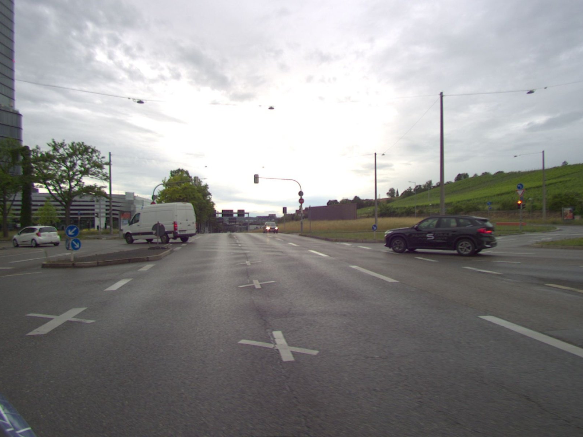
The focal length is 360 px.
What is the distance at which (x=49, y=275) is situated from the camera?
10199 millimetres

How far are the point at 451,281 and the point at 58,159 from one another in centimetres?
4747

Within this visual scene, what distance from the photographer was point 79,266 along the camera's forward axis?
38.2 ft

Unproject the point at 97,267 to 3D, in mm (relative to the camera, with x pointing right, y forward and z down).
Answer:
(-6343, 11706, 1553)

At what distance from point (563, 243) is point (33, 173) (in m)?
55.7

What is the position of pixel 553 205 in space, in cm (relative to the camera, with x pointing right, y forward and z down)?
(4452, 6297, -213)

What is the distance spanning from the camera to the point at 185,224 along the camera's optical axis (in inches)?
907

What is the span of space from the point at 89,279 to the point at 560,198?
73.6 m

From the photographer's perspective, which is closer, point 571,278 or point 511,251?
point 571,278

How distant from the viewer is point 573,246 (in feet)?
56.1

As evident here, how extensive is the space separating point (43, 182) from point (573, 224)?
71453 millimetres

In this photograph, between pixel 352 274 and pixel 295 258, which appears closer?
pixel 352 274

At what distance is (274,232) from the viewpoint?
46.6m

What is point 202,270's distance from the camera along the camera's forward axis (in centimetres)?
1038

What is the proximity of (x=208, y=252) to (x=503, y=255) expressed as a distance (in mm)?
12009

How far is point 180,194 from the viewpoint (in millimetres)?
63604

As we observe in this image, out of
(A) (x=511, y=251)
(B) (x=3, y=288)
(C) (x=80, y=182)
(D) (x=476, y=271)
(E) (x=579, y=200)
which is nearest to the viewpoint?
(B) (x=3, y=288)

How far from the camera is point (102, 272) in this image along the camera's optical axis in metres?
10.4

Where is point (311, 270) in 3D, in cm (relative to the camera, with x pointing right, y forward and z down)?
(55, 1029, 143)

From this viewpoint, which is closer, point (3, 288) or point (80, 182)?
point (3, 288)

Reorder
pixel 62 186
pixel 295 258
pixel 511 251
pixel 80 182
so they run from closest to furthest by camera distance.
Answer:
pixel 295 258 → pixel 511 251 → pixel 62 186 → pixel 80 182

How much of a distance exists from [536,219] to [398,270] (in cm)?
6341

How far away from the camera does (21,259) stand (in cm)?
1526
